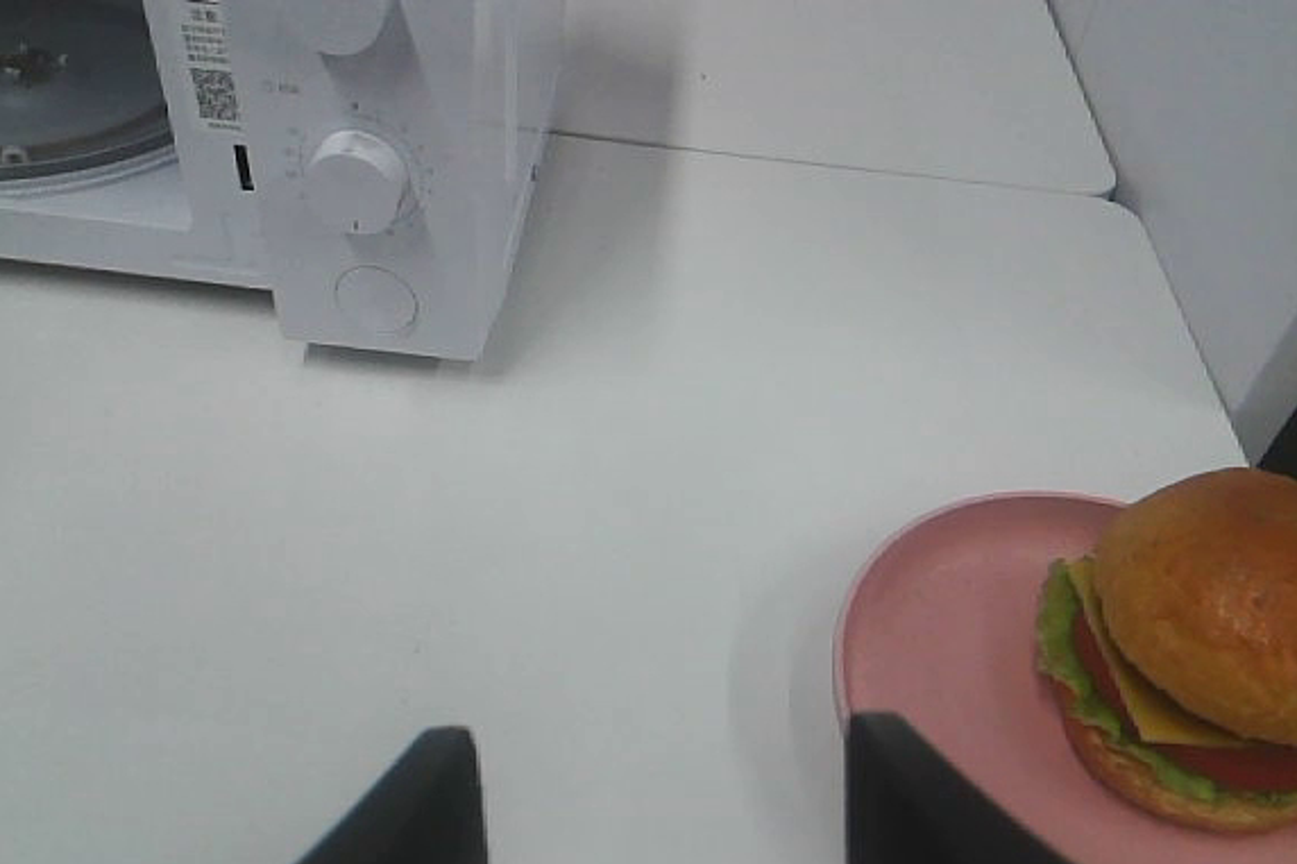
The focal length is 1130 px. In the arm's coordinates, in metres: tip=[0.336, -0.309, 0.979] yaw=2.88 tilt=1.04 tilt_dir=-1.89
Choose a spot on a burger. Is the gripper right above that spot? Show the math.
Burger: at (1227, 638)
Spot straight below the gripper: below the image
Offset right in the image: about 0.202 m
Offset up in the image: about 0.137 m
Image right, in the arm's axes = (cos(yaw), sin(yaw)) = (cos(2.88), sin(2.88)) = (-0.966, 0.259)
Image up, in the arm's axes = (-sin(yaw), cos(yaw)) = (-0.259, -0.966)
Move = offset right * image right + offset up * image up = 0.202 * (-0.966, 0.259) + 0.137 * (-0.259, -0.966) = (-0.231, -0.080) m
Target = tip + move = (0.336, -0.309) + (-0.231, -0.080) = (0.105, -0.389) m
Length of the move = sqrt((-0.231)^2 + (-0.080)^2) = 0.244 m
Lined up (within 0.02 m)? 0.244 >= 0.02, so no
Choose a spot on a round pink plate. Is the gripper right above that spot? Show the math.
Round pink plate: at (944, 638)
Spot straight below the gripper: below the image
Offset right in the image: about 0.145 m
Offset up in the image: about 0.184 m
Image right, in the arm's axes = (cos(yaw), sin(yaw)) = (cos(2.88), sin(2.88)) = (-0.966, 0.259)
Image up, in the arm's axes = (-sin(yaw), cos(yaw)) = (-0.259, -0.966)
Move = offset right * image right + offset up * image up = 0.145 * (-0.966, 0.259) + 0.184 * (-0.259, -0.966) = (-0.188, -0.140) m
Target = tip + move = (0.336, -0.309) + (-0.188, -0.140) = (0.148, -0.449) m
Length of the move = sqrt((-0.188)^2 + (-0.140)^2) = 0.234 m
Lined up (within 0.02 m)? 0.234 >= 0.02, so no
